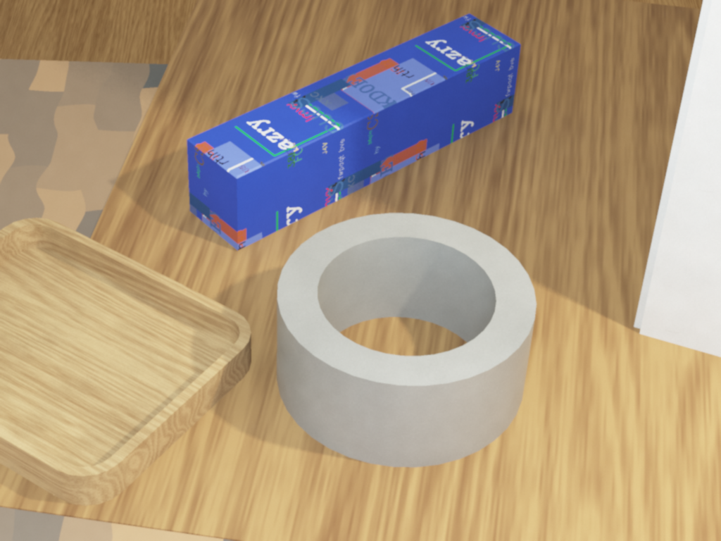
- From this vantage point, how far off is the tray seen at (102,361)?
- Approx. 26.6 inches.
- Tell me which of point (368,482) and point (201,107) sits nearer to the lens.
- Point (368,482).
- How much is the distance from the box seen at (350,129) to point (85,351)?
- Approx. 6.8 inches.
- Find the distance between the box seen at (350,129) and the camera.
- Approx. 29.5 inches.
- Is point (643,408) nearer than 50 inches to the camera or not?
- Yes.
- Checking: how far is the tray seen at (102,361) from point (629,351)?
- Approx. 9.4 inches.
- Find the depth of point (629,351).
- Approx. 27.5 inches.
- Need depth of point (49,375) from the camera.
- Approx. 26.3 inches.
